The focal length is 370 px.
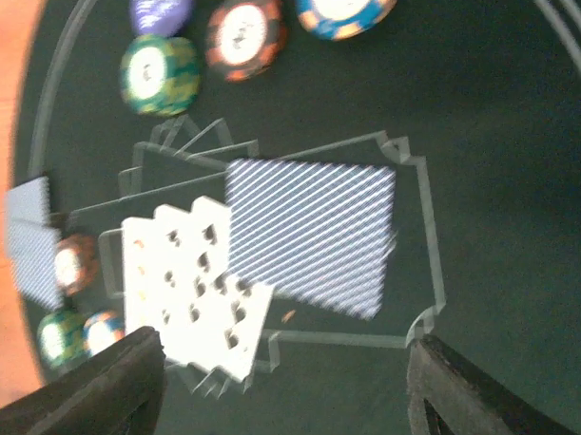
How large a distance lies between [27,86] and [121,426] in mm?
338

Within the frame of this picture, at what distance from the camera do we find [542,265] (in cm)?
12.6

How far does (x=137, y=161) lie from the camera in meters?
0.238

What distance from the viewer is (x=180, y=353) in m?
0.229

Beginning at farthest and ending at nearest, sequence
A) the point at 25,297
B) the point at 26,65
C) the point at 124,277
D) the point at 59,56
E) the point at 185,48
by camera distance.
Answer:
the point at 25,297 → the point at 26,65 → the point at 59,56 → the point at 124,277 → the point at 185,48

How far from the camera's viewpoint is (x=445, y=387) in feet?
0.239

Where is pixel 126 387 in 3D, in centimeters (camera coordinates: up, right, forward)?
(-3.4, -3.3, 7.4)

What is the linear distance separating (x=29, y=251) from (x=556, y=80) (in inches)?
14.34

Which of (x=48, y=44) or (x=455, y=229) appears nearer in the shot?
(x=455, y=229)

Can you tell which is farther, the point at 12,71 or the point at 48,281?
the point at 12,71

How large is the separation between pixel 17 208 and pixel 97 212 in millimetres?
113

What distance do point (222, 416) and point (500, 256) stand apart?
0.567 feet

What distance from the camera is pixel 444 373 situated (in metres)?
0.073

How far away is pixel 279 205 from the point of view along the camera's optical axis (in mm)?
180

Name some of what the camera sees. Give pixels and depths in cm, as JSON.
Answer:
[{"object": "face-down card", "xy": [314, 231], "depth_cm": 17.1}]

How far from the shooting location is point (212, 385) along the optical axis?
216 millimetres

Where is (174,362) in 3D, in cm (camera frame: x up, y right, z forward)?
(-9.2, -7.3, 23.2)

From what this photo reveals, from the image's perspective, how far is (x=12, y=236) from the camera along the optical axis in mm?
325
